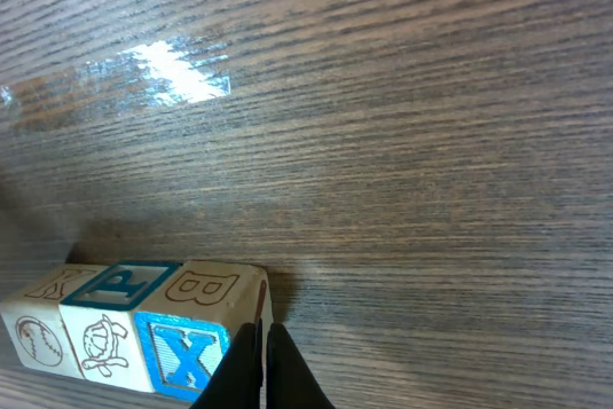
From the fingertips, the distance to the pale wooden cube seen at (29, 308) comes to 7.9 cm.
The side of the gripper that the turtle cube seen at (97, 308) is on is the left.
The turtle cube seen at (97, 308) lies ahead of the gripper tips, along the gripper axis, by 1.4 cm.
